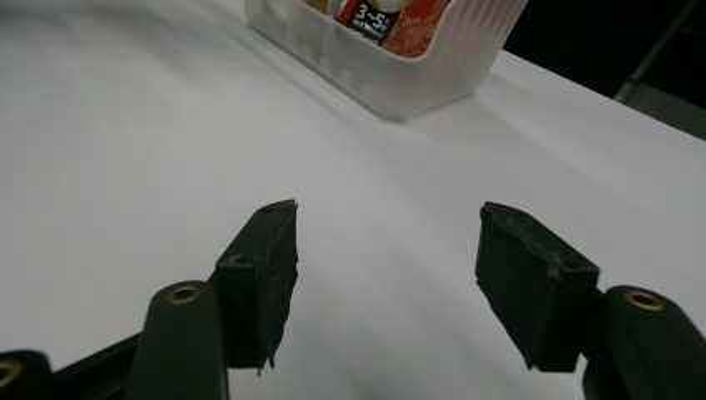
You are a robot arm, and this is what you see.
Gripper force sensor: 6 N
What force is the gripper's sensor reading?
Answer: The gripper's force sensor reads 6 N.
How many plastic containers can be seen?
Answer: There is one plastic container.
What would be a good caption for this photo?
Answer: An open black gripper faces a translucent plastic container on a white surface.
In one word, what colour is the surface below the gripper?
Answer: White
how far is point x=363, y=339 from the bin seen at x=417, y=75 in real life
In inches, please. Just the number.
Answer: 6.8
